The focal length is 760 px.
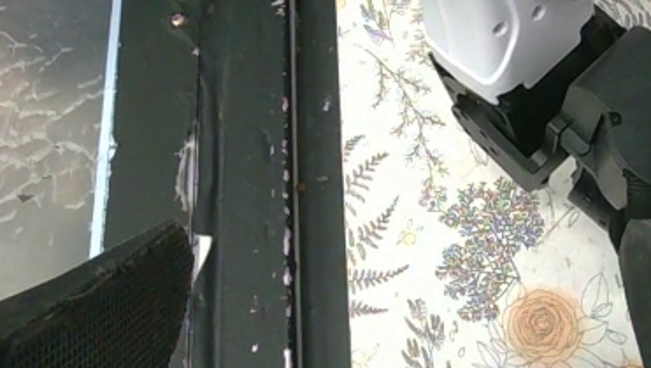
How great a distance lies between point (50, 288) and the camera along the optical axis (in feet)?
0.36

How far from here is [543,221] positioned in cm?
42.9

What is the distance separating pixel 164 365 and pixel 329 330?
12.08 inches

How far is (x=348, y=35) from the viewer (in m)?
0.51

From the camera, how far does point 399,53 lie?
0.49 meters

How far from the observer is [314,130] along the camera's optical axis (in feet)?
1.60

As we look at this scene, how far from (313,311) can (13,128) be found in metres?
0.26

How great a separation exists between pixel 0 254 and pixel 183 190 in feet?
0.41

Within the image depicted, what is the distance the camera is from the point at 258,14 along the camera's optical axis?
1.733ft

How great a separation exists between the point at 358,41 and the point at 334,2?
37mm

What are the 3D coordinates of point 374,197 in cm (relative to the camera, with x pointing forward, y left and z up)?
(46.1, -3.1, -0.8)

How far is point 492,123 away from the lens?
13.66 inches

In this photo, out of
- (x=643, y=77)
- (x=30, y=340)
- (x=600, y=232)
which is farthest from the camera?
(x=600, y=232)

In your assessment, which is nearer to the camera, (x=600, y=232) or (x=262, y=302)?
(x=600, y=232)

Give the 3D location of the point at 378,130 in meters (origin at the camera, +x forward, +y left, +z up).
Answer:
(0.476, -0.034, 0.034)

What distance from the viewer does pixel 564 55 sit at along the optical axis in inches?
12.31

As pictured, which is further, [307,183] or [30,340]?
[307,183]

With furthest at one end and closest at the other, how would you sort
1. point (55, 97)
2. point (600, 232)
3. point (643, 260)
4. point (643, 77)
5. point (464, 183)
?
1. point (55, 97)
2. point (464, 183)
3. point (600, 232)
4. point (643, 77)
5. point (643, 260)

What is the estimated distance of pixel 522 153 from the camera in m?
0.34

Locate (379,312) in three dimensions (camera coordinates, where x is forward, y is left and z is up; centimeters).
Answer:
(43.8, -3.2, -7.3)

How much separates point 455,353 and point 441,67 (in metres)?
0.16

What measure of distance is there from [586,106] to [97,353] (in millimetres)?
218

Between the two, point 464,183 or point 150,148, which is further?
point 150,148
